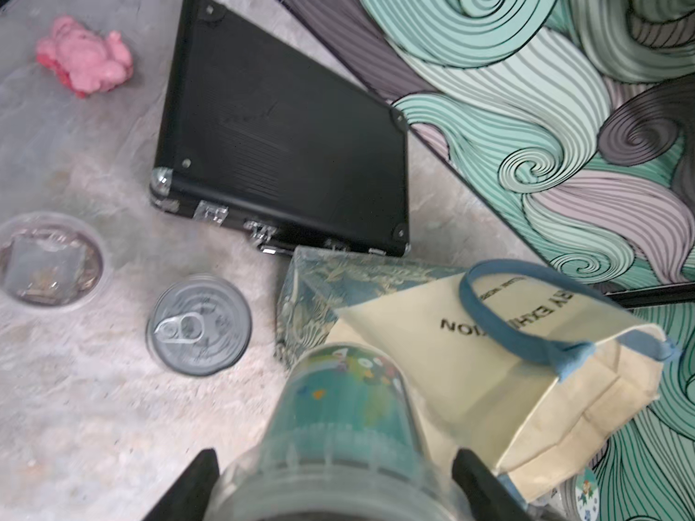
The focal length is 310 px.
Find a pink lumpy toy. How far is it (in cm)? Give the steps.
Pixel: (85, 60)
Edges: (63, 85), (103, 36)
Size in the image = √((103 - 63)² + (85 - 36)²) = 63 px
True size ≈ 5.3 cm
Depth = focal length · true size / size in the image = 310 · 5.3 / 63 = 26.1 cm
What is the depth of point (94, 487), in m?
0.249
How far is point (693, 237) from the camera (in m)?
0.605
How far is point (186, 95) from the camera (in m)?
0.280
